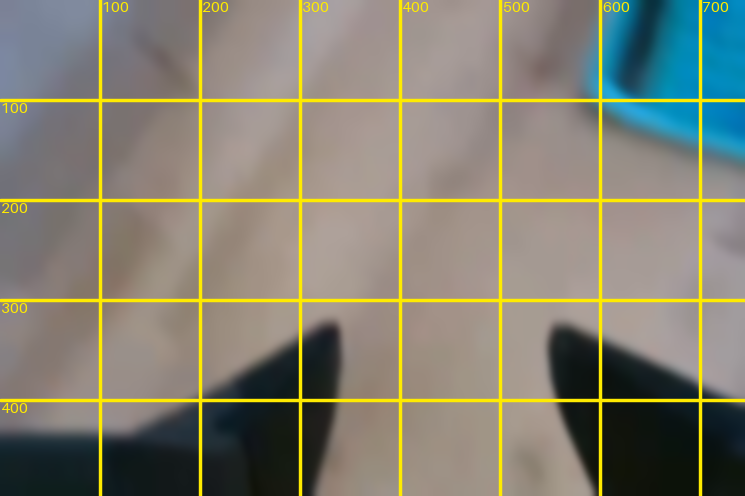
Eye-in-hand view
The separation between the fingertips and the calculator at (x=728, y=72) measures 31.7 centimeters.
